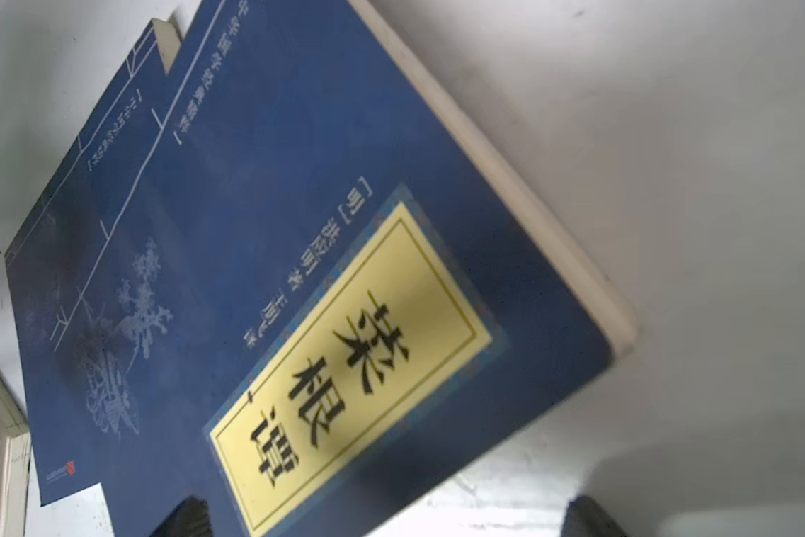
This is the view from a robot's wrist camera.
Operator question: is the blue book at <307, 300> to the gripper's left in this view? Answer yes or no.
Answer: Yes.
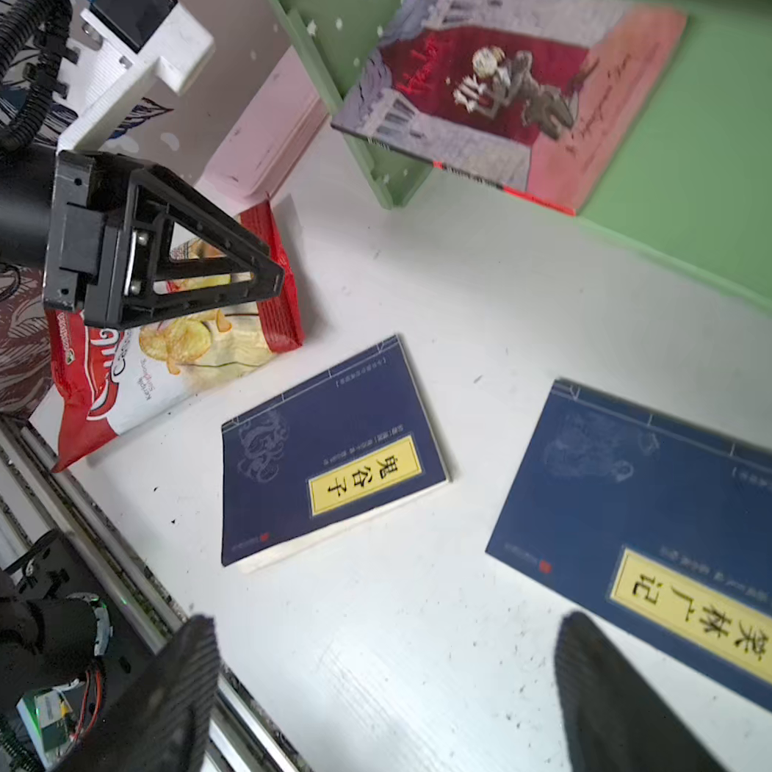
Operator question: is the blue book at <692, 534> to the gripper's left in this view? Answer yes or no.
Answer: No.
